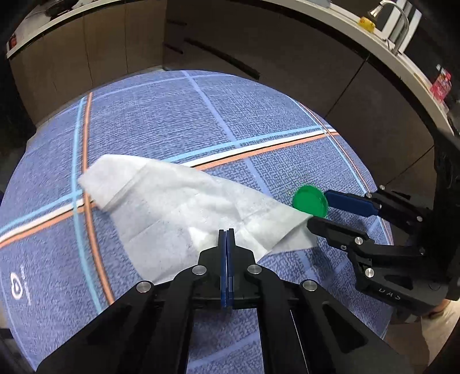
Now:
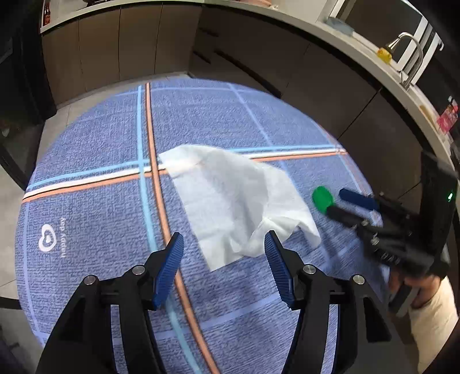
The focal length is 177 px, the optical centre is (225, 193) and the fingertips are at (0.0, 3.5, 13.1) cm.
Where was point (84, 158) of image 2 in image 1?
[30, 197]
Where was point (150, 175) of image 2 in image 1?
[83, 210]
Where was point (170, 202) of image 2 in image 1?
[104, 242]
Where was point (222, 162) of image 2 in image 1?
[155, 180]
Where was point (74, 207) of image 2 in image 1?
[28, 254]
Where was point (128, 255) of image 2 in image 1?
[75, 304]
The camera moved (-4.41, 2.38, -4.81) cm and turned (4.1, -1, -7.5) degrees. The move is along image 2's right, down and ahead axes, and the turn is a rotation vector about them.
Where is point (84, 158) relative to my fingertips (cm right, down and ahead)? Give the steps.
Match in image 1: (30, 197)
Lens distortion: too large to triangulate
Depth by eye ~ 14.7 cm
Right of the camera ~ -15.6 cm
Down from the camera ~ -3.9 cm
Offset = (right, down, depth) - fingertips = (-15.6, -3.9, 14.7) - (0.0, 3.5, 13.1) = (-15.6, -7.4, 1.6) cm
Between the fingers? no
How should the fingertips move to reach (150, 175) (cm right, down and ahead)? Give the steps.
Match in image 1: (83, 210)
Lens distortion: too large to triangulate
Depth by eye ~ 15.9 cm
Right of the camera ~ -7.2 cm
Down from the camera ~ -1.7 cm
Offset = (right, down, depth) - fingertips = (-7.2, -1.7, 15.9) - (0.0, 3.5, 13.1) = (-7.2, -5.2, 2.8) cm
Between the fingers? no
